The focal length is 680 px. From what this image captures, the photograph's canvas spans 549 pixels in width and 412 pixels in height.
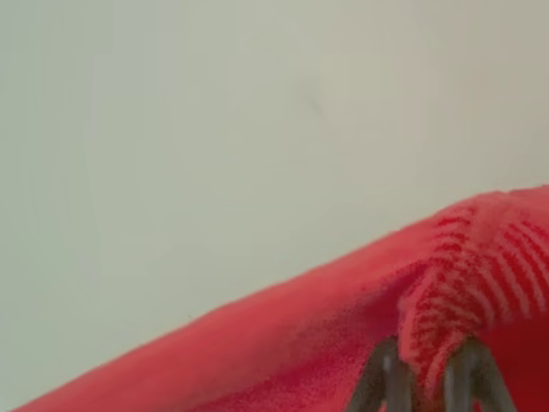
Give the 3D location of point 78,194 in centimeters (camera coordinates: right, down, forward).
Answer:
(-17.8, -0.8, 70.7)

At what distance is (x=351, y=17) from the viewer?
45.7 centimetres

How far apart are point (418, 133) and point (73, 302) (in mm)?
506

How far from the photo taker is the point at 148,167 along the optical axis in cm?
64.0

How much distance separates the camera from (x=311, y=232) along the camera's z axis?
1.976ft

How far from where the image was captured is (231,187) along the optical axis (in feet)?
2.00

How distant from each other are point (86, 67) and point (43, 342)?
465mm

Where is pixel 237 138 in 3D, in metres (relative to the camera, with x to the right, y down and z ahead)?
(-0.027, -0.052, 0.571)

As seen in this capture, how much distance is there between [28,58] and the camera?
61.9 cm

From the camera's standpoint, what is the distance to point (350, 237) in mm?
582

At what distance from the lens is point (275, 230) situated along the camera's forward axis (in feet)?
2.03

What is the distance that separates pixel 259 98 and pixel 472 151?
0.16 meters

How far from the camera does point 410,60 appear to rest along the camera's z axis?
17.96 inches

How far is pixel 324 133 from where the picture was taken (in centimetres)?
52.7

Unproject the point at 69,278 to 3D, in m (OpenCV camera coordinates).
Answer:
(-0.216, 0.082, 0.812)
